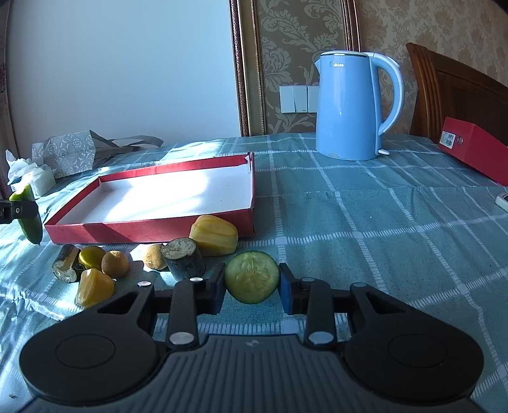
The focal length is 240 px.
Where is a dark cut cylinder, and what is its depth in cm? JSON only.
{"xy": [184, 257], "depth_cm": 20.0}
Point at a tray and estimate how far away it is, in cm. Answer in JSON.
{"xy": [143, 229], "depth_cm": 25.0}
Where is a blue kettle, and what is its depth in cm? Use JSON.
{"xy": [349, 108], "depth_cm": 41.7}
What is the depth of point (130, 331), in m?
0.05
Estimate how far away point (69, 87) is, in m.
0.69
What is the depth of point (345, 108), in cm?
42.1
